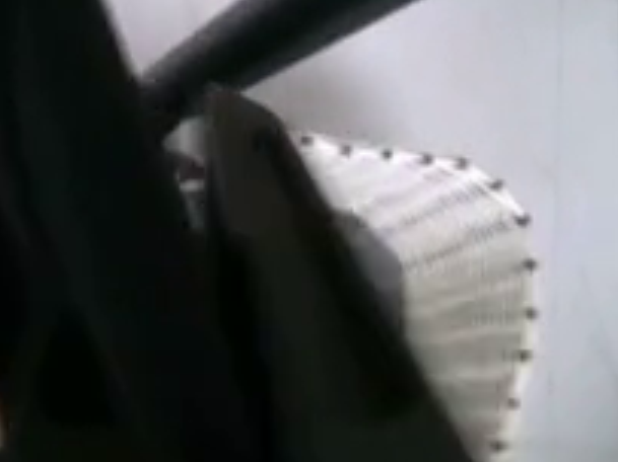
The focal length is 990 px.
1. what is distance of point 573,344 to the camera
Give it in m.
Point 573,344 sits about 1.32 metres away.
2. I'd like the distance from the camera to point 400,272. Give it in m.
Depth: 0.89 metres.
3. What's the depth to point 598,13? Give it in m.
About 1.37 metres from the camera.
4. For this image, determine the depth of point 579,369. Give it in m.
About 1.32 metres from the camera.
